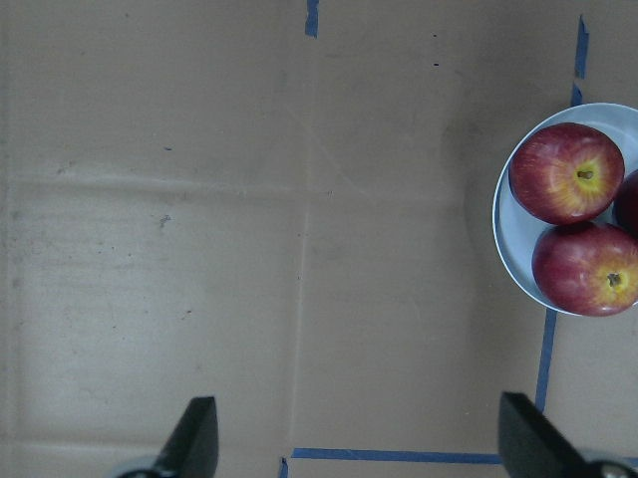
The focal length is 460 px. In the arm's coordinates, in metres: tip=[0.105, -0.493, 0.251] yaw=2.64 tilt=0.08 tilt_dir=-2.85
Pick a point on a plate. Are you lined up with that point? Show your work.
Plate: at (516, 228)
Going straight down, the gripper lands at: (320, 292)
Error right in the picture ≈ 0.174 m
Error up in the picture ≈ 0.053 m
Picture right, in the arm's axes = (cos(yaw), sin(yaw)) = (cos(2.64), sin(2.64)) = (-0.877, 0.481)
Picture up, in the arm's axes = (-sin(yaw), cos(yaw)) = (-0.481, -0.877)
Move = error right × picture right + error up × picture up = 0.174 × (-0.877, 0.481) + 0.053 × (-0.481, -0.877) = (-0.178, 0.037) m
Target = tip + move = (0.105, -0.493) + (-0.178, 0.037) = (-0.073, -0.456) m
Distance to move = √((-0.178)² + 0.037²) = 0.182 m
Lined up (within 0.02 m)? 0.182 ≥ 0.02, so no
